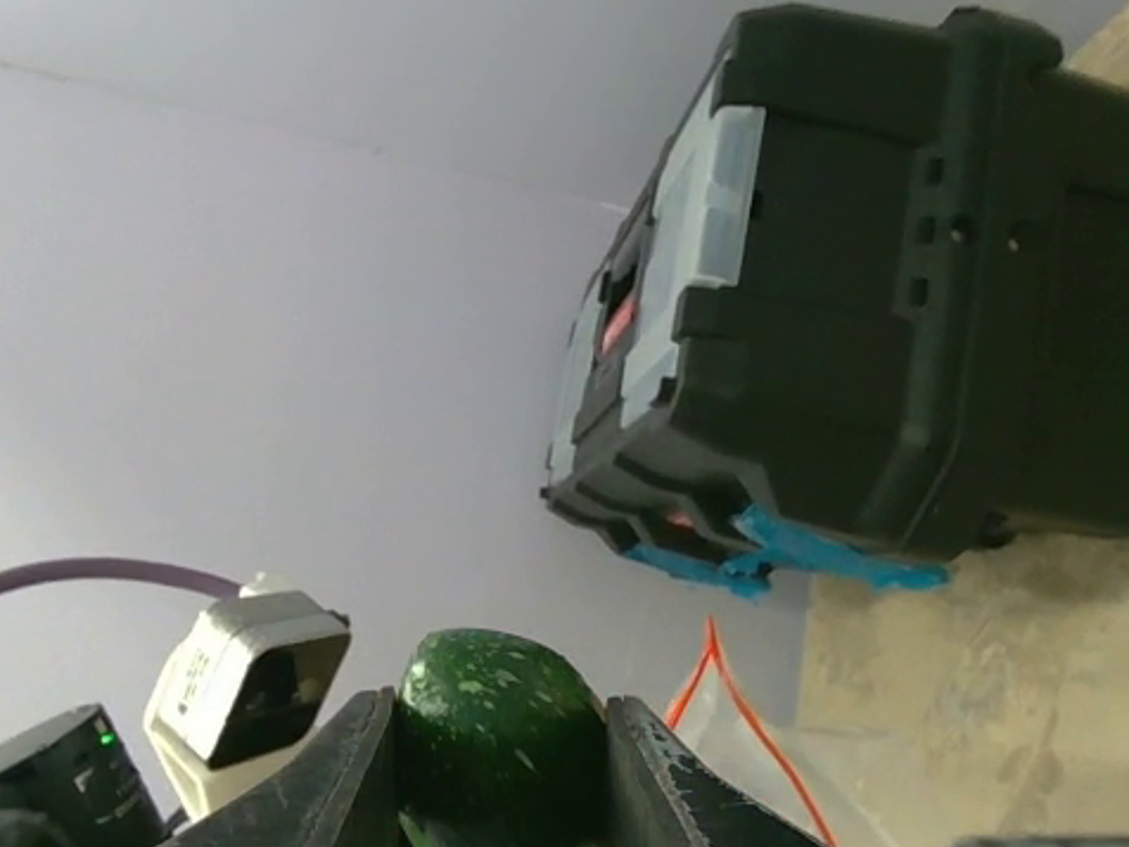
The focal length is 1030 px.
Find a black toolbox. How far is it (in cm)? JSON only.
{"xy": [883, 354], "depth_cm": 37.1}
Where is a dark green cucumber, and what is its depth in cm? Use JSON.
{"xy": [499, 705], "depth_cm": 13.4}
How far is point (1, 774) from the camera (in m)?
0.295
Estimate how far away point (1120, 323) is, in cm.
39.0
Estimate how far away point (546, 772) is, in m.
0.133
